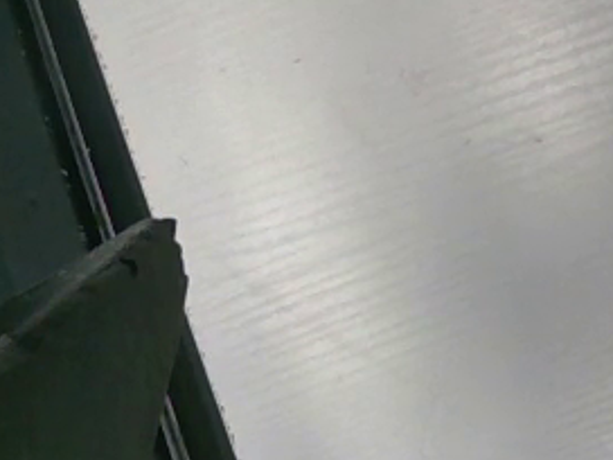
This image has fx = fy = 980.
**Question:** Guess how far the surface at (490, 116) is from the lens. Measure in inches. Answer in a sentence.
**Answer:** Measured from the camera, the surface at (490, 116) is 12.8 inches away.

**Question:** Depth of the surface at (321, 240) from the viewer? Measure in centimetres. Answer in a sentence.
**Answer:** In camera coordinates, the surface at (321, 240) has a depth of 34.8 centimetres.

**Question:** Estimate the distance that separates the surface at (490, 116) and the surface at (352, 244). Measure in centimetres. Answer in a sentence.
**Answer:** In the real scene, the surface at (490, 116) and the surface at (352, 244) are separated by 6.6 centimetres, point to point.

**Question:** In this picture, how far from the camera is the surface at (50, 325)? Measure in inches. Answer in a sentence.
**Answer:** The surface at (50, 325) has a depth from the camera of 4.1 inches.

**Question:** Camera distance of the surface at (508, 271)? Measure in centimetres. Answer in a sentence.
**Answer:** From the viewpoint of this photo, the surface at (508, 271) is 32.8 centimetres away.

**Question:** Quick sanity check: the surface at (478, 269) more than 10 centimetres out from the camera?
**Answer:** Yes.

